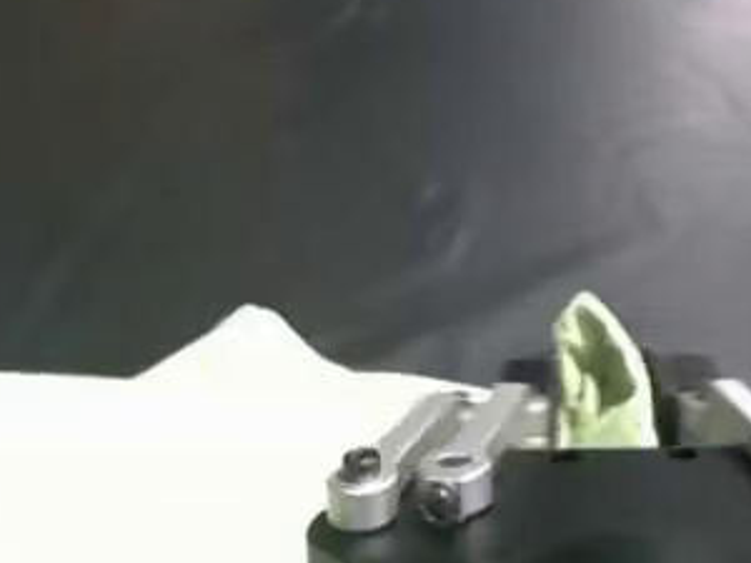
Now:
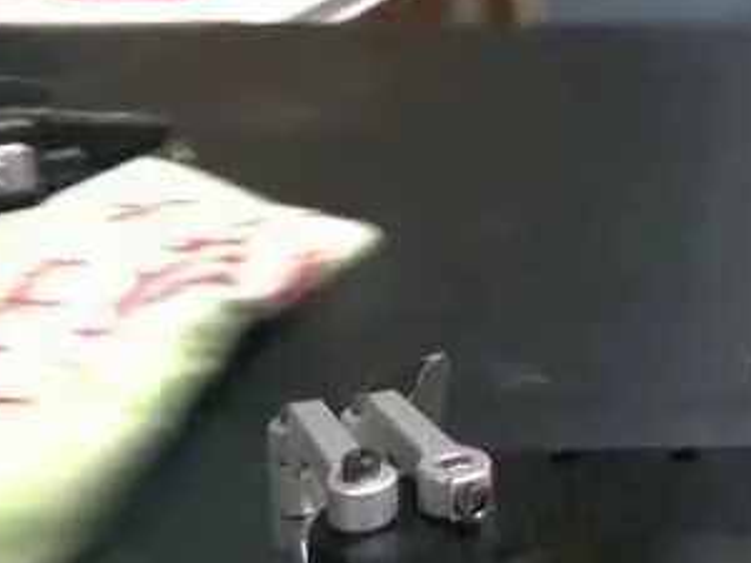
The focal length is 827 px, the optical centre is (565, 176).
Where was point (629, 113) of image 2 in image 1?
[73, 56]
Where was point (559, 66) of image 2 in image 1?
out of view
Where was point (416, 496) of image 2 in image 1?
on the gripper
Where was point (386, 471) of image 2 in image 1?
on the gripper
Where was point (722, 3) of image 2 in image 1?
out of view
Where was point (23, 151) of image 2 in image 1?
out of view
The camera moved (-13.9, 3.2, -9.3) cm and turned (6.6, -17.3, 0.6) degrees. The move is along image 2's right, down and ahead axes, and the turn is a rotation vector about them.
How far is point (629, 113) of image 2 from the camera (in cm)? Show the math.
In image 1: (73, 56)
Lens distortion: small
With the camera's turn undone = (73, 56) rotated by (-6.6, 17.3, -0.6) degrees = (370, 164)
Shift in x = 370 − 629 = -259 px
Pixels from centre = 370 − 565 = -195 px
Depth = (focal length × move right − pixels from centre × move ahead) / shift = (827 × (-13.9) − (-195) × (-9.3)) / (-259) = (-11495.3 − 1813.5) / (-259) = -13308.8 / (-259) = 51.4 cm
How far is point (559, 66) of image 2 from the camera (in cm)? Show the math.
In image 1: out of view, so can't triangulate
Estimated depth ≈ 59.4 cm
